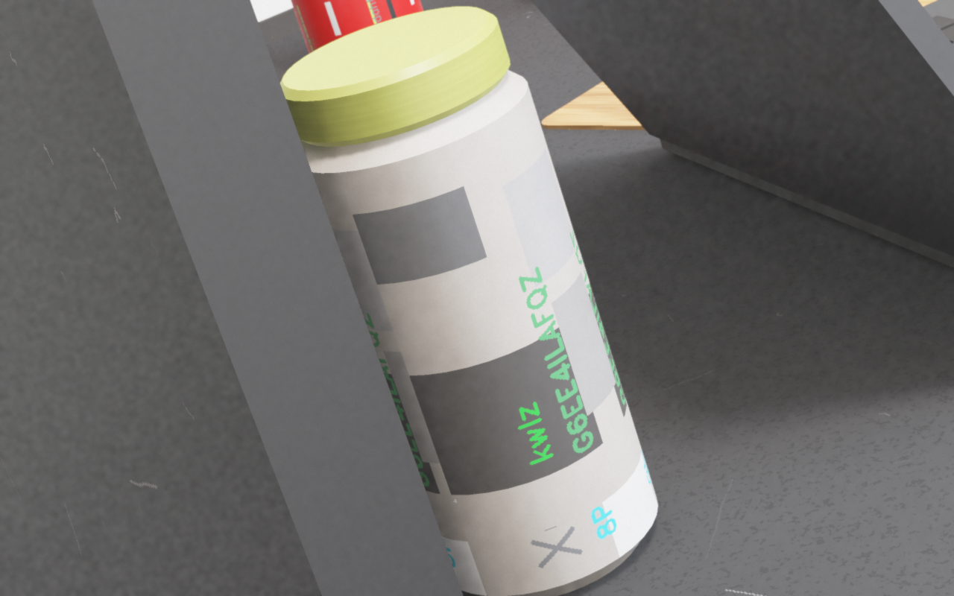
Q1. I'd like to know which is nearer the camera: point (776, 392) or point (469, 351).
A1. Point (469, 351).

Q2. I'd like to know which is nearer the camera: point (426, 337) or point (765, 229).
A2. Point (426, 337).

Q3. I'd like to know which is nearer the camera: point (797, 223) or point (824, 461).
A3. Point (824, 461).

